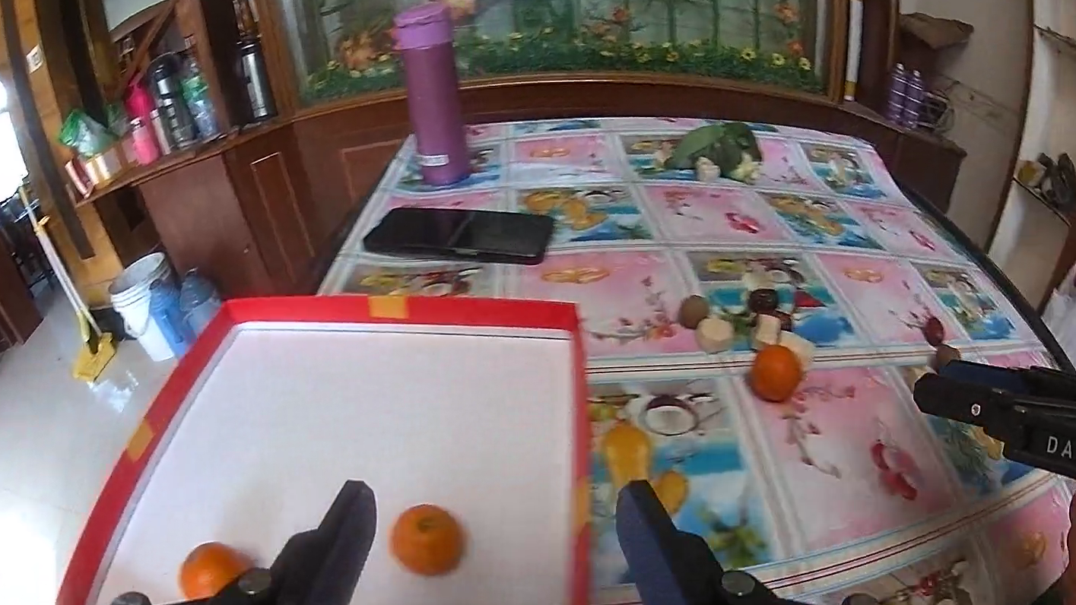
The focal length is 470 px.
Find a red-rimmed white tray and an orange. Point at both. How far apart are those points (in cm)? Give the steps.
Red-rimmed white tray: pixel (452, 404), depth ≈ 26.8 cm
Orange: pixel (426, 538), depth ≈ 18.1 cm
Difference across the image ≈ 4.9 cm
Depth difference = 26.8 - 18.1 = 8.7 cm
Total distance = √(difference across the image² + depth difference²) = √(4.9² + 8.7²) = 10.0 cm
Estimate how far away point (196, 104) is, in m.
1.21
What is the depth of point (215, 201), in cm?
126.0
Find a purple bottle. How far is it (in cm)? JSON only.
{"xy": [423, 30], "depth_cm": 40.0}
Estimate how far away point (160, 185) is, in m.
1.20
